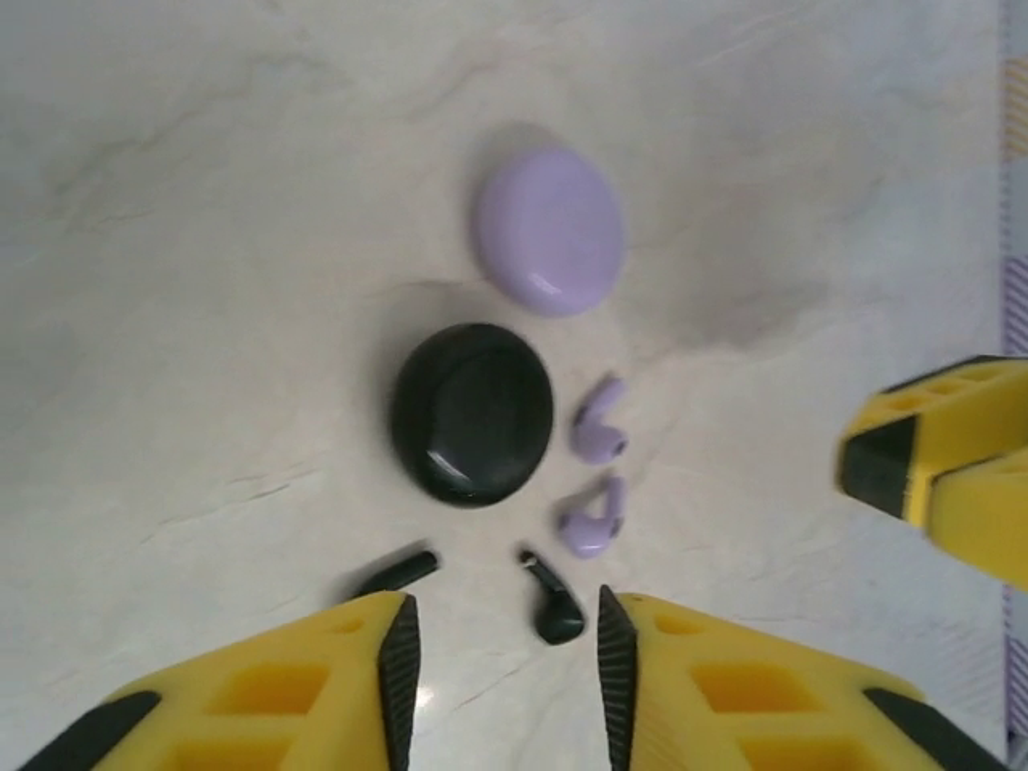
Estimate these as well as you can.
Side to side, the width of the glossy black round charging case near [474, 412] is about 0.047 m.
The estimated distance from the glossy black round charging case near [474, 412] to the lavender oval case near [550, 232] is 0.055 m.
